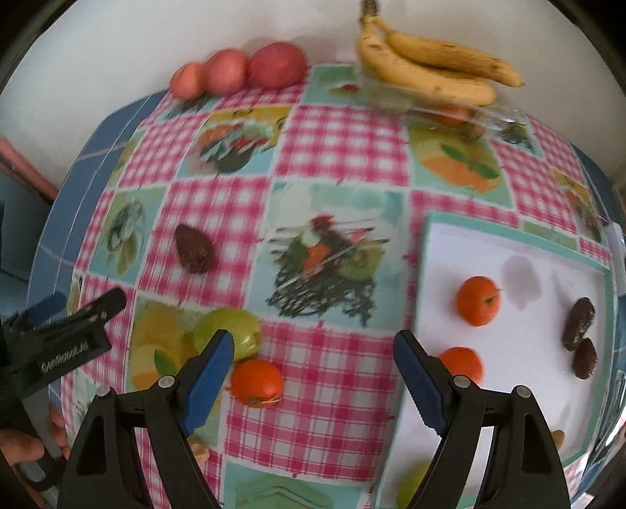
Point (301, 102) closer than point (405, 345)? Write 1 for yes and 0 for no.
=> 0
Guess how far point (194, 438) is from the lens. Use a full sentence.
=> Relative to the camera, point (194, 438) sits at a depth of 15.0 cm.
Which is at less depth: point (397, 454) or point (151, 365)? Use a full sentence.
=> Comparing point (397, 454) with point (151, 365), the nearer to the camera is point (397, 454).
